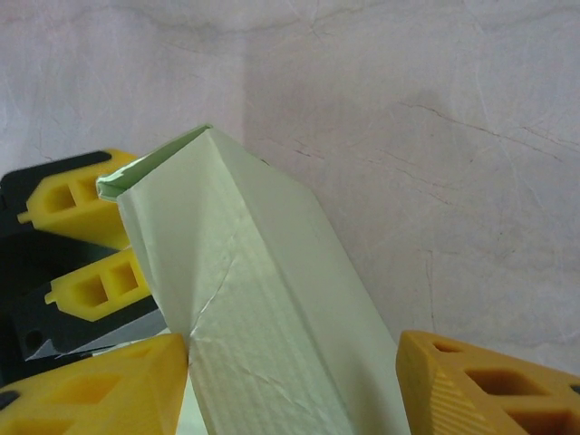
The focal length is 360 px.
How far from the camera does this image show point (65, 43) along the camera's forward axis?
26.5 cm

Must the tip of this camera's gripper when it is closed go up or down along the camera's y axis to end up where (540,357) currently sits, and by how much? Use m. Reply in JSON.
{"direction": "down", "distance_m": 0.022}

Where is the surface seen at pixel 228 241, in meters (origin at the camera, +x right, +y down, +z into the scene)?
(-0.015, 0.006, 0.093)

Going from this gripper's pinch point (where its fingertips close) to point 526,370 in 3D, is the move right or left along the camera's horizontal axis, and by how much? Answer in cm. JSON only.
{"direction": "right", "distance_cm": 4.5}

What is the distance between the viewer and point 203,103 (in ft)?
0.709

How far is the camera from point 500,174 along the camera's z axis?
0.516ft

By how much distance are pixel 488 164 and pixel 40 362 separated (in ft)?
0.639

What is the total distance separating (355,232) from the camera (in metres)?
0.177

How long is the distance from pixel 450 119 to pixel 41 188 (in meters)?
0.177

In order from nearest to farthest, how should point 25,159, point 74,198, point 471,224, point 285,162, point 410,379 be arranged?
point 410,379 → point 74,198 → point 471,224 → point 285,162 → point 25,159

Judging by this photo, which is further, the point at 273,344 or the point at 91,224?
the point at 91,224

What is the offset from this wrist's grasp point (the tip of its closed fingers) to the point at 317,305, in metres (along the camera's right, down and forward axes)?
(0.007, -0.011, 0.004)

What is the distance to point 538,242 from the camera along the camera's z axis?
0.491ft

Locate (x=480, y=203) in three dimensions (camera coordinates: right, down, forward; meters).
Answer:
(0.088, -0.007, 0.159)

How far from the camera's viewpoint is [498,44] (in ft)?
0.532

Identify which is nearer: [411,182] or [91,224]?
[91,224]

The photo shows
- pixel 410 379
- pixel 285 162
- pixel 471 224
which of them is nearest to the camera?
pixel 410 379

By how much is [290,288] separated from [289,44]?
16.1 cm

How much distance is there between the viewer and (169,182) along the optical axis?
0.100 meters

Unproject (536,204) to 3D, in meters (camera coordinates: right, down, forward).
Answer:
(0.107, -0.006, 0.151)

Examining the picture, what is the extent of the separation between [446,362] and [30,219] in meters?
0.142

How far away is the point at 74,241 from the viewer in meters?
0.151

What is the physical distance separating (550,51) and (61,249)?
0.752 ft

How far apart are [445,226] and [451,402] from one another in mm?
112

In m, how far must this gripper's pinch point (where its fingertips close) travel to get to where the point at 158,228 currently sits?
0.051

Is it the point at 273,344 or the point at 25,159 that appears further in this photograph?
the point at 25,159

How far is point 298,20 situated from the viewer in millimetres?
199
